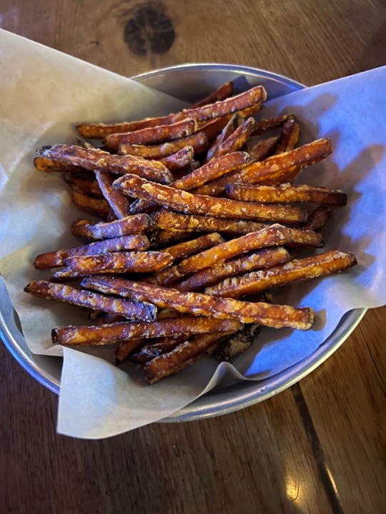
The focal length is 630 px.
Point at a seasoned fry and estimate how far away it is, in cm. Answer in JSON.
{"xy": [204, 304], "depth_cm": 29.3}
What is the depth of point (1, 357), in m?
0.348
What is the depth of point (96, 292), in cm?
31.2
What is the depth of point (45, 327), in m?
0.315
